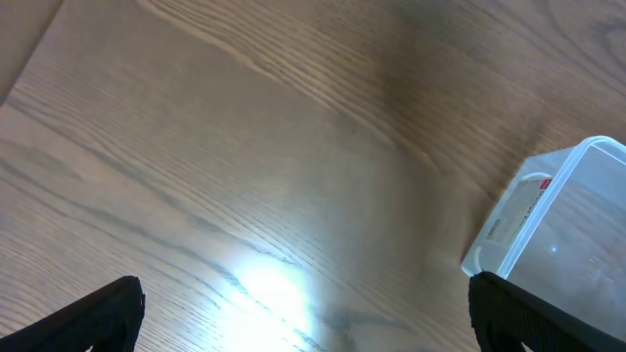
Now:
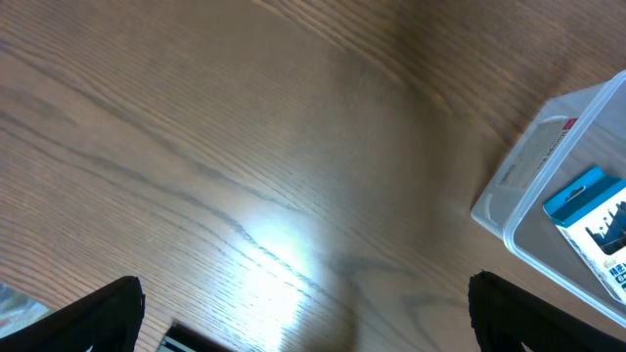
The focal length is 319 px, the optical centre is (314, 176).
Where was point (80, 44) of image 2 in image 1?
[93, 106]
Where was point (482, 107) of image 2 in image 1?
[466, 164]
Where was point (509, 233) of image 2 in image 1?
hidden
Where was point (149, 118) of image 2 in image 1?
[152, 174]
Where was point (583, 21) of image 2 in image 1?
[551, 88]
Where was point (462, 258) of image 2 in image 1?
[455, 311]
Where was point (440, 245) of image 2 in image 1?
[433, 298]
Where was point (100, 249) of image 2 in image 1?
hidden
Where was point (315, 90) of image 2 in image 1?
[310, 149]
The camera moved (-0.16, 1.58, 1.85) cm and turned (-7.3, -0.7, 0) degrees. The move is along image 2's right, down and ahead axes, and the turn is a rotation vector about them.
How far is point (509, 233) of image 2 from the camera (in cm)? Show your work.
Same point in image 1: hidden, so can't triangulate
Depth by eye ~ 27.3 cm
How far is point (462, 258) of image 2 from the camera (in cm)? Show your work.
Same point in image 1: (455, 311)
Lens distortion: small
With the camera's turn undone = (455, 311) rotated by (7.3, 0.7, 0) degrees = (453, 266)
Disparity in x = 453 - 462 = -9 px, too small to triangulate
Depth by eye ~ 37.4 cm
